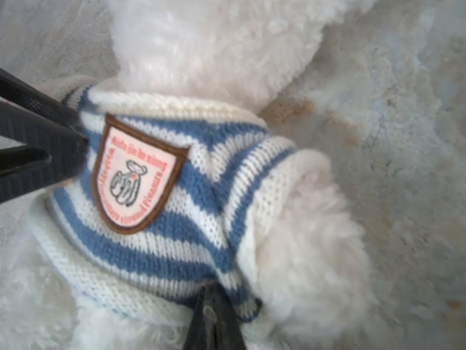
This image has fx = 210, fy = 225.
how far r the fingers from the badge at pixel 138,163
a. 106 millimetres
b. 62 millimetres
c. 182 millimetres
b

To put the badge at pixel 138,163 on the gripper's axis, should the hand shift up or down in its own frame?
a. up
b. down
a

